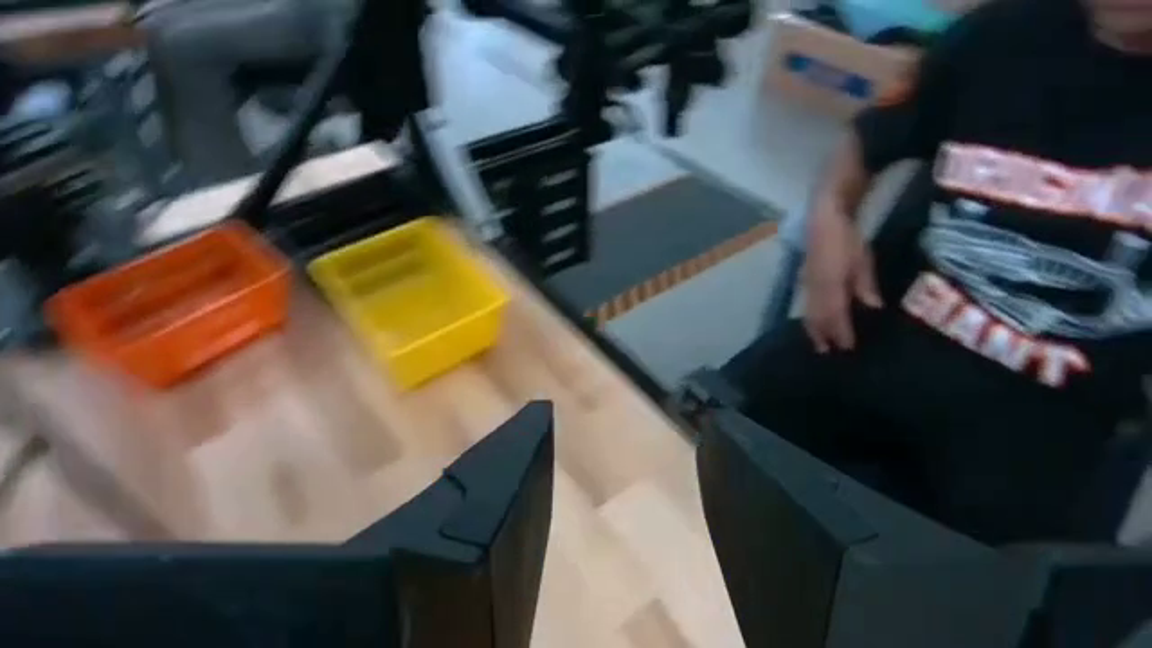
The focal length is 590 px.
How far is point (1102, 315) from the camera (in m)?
0.607
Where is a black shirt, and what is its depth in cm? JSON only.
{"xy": [1014, 260], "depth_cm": 65.4}
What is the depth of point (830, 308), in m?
0.808
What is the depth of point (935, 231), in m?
0.719
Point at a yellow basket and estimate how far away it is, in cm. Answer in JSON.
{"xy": [418, 297], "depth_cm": 56.4}
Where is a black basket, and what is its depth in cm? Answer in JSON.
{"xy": [530, 161], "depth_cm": 74.3}
